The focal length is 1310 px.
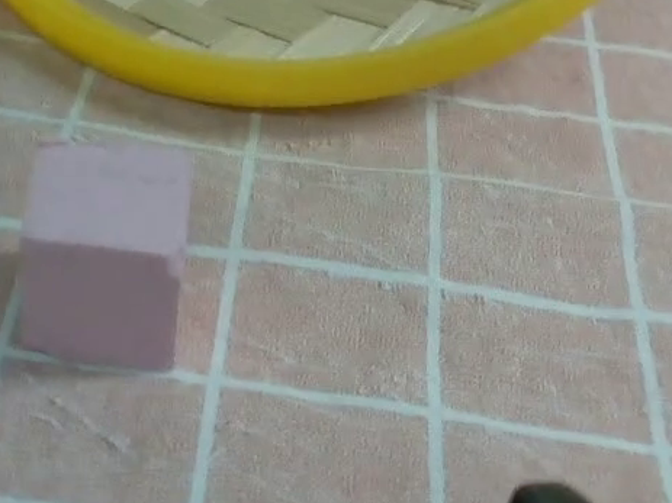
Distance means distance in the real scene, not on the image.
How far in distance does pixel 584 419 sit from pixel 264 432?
7.0cm

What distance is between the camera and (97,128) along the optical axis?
34.6cm

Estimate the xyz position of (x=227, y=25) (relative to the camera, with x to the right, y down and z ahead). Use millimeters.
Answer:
(-31, -64, 369)

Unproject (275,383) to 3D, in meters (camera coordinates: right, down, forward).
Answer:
(-0.013, 0.029, 0.290)

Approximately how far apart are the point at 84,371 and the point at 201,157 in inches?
3.16

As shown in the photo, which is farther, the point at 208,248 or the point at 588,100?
the point at 588,100

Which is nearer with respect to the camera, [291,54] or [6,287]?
[6,287]

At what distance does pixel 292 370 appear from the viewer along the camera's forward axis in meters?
0.294

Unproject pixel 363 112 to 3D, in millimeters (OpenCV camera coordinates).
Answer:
(7, -39, 368)

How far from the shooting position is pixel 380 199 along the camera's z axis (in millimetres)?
341

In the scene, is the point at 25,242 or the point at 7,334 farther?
the point at 7,334

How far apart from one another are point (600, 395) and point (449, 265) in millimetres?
48

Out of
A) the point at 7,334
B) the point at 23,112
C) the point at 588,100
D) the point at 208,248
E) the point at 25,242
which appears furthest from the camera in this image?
the point at 588,100

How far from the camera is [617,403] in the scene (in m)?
0.301

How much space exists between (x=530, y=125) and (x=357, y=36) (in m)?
0.055

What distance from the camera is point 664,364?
0.311m

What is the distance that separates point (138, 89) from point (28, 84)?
3.0 centimetres

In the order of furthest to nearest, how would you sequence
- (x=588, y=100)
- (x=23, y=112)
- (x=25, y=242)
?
(x=588, y=100)
(x=23, y=112)
(x=25, y=242)

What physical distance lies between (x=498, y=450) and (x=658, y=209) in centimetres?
9.9

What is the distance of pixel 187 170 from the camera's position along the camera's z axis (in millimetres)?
284

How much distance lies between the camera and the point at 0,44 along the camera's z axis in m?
0.367

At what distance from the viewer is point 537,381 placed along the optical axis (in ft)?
0.990

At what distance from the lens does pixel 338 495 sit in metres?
0.271
